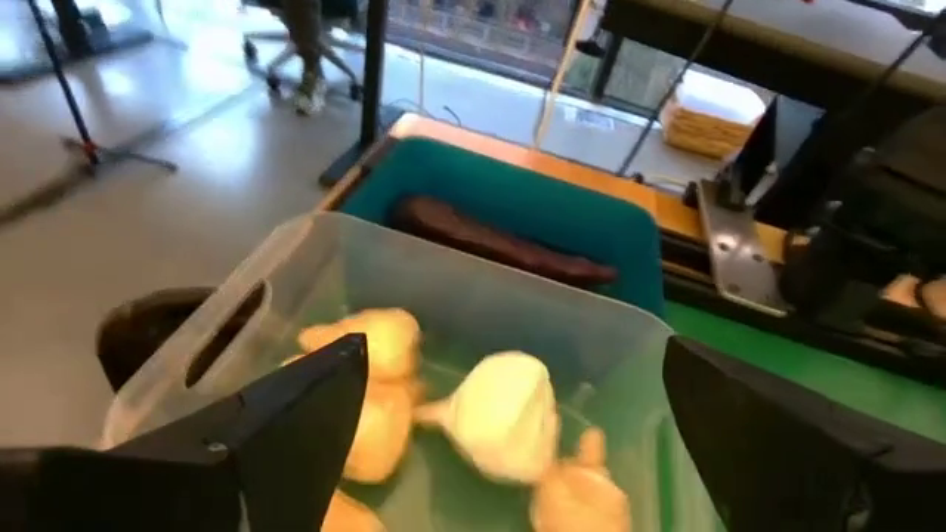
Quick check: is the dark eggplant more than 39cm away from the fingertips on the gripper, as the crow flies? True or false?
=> False
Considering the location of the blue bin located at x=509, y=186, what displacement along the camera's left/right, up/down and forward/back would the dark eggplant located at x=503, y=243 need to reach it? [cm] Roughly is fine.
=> Right 0cm, up 4cm, forward 1cm
